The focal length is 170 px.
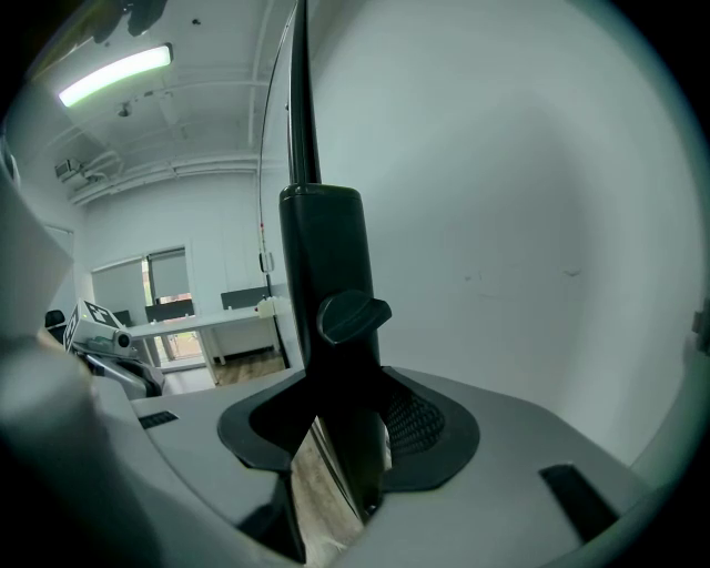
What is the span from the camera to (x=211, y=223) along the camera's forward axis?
1.821 m

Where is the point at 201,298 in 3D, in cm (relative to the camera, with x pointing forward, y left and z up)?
(182.7, 210.9, -19.0)

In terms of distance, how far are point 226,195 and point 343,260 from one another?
111.51 inches

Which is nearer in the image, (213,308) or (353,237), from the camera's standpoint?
(353,237)

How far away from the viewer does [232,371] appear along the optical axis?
177.3cm

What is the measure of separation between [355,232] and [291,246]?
33mm

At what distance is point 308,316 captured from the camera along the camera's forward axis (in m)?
0.078

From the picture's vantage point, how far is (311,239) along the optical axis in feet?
0.250

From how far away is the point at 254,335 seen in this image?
84.41 inches

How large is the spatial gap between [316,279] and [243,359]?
271.9 centimetres

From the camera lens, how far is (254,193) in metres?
2.018

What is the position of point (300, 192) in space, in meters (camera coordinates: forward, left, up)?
(0.072, 0.026, 0.044)

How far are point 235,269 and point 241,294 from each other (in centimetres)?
37.0

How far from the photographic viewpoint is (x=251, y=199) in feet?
6.597

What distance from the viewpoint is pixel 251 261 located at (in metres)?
2.093
